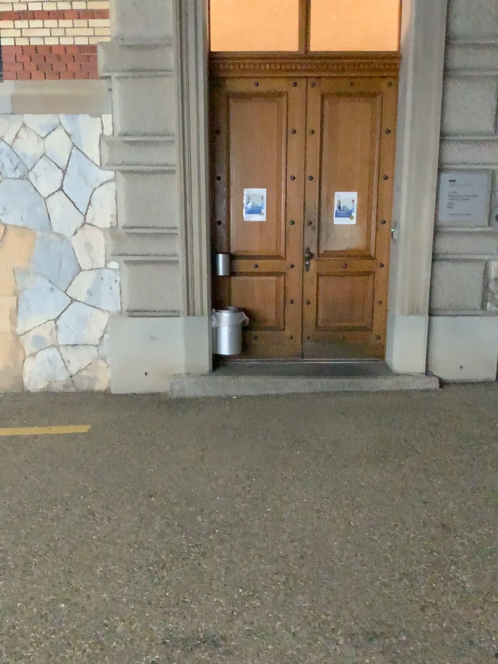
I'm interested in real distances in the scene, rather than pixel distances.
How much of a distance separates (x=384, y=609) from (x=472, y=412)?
2435 mm

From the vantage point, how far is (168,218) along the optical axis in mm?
4844

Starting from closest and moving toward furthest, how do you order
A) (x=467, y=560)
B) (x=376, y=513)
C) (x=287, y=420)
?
(x=467, y=560) < (x=376, y=513) < (x=287, y=420)

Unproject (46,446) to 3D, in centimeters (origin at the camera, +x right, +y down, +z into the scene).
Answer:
(-146, 88, 398)

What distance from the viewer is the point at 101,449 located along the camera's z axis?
3.89m

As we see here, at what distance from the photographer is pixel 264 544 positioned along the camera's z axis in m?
2.71

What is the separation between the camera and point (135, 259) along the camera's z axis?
4.99 m

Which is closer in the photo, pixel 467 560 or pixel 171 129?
pixel 467 560

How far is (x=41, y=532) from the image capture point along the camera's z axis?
2.89 metres

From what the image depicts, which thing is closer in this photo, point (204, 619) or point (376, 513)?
point (204, 619)

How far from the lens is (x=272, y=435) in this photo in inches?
159

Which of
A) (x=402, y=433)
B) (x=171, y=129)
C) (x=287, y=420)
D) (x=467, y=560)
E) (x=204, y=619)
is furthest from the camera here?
(x=171, y=129)

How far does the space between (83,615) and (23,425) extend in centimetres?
239

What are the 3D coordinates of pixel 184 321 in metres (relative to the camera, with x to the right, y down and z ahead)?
(-0.58, -0.03, 4.98)

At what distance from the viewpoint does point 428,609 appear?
2.24m

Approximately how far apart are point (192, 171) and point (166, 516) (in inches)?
116

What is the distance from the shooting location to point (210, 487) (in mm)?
3303

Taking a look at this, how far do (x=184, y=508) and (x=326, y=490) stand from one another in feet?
2.74

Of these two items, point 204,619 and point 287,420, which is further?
point 287,420

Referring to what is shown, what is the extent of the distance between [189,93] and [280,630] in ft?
13.3

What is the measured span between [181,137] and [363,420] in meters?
2.80

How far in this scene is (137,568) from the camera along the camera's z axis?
8.41 feet

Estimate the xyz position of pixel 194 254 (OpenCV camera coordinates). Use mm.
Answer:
(-474, -626, 4887)
